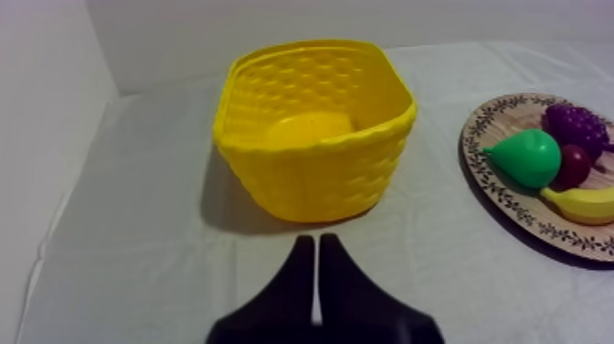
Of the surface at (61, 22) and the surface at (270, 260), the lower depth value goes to the surface at (270, 260).
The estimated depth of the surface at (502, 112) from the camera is 0.461 m.
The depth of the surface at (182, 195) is 0.425 m.
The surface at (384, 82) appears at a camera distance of 0.404 m.
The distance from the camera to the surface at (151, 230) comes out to 0.387 m.
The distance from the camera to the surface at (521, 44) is 0.666 m.
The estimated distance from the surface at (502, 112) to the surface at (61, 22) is 0.722 m.
